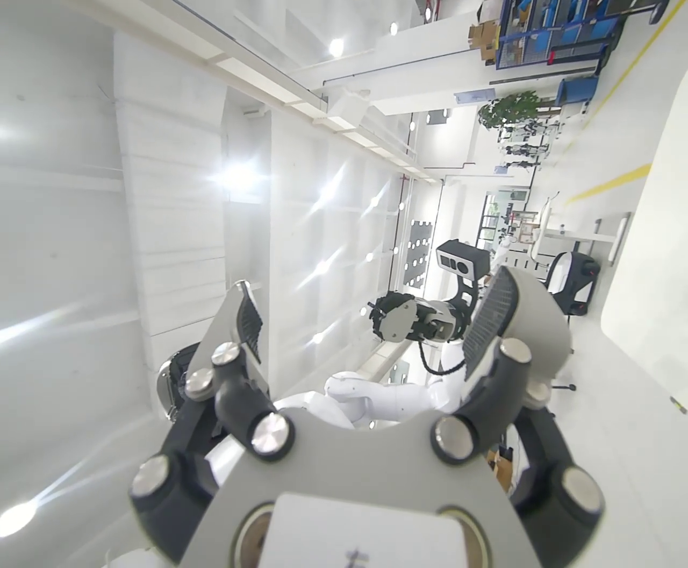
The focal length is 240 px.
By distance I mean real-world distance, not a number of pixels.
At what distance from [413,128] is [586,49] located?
4.524 meters

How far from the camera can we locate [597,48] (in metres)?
3.098

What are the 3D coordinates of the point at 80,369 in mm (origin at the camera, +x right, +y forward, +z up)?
(-3377, 2836, -1236)

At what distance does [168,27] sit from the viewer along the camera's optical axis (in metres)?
2.082

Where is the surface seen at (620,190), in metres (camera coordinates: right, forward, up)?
(2.413, 2.268, 0.713)

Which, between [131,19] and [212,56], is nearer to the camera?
[131,19]

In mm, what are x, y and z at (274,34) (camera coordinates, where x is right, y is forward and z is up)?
(-1379, 3681, 3540)

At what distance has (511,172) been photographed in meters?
6.591

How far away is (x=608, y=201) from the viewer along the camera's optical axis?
249.2 centimetres

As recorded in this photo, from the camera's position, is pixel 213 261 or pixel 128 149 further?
pixel 213 261

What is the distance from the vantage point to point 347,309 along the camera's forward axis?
669.5 centimetres

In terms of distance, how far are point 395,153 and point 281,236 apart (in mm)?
3854

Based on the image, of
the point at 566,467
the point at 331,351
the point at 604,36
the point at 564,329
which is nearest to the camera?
the point at 566,467

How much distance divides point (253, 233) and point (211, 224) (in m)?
0.983

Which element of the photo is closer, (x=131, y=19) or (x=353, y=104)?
(x=131, y=19)

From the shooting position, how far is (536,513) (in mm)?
66

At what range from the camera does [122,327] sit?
3031 millimetres

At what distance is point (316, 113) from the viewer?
3.899 m

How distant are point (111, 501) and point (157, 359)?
2.021 m

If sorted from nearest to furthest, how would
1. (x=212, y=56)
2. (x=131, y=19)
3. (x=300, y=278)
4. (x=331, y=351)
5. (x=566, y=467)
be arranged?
(x=566, y=467), (x=131, y=19), (x=212, y=56), (x=300, y=278), (x=331, y=351)

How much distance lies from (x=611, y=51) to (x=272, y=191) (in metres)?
5.122

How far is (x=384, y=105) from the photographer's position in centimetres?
383.2

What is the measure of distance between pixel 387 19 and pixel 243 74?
4354 millimetres
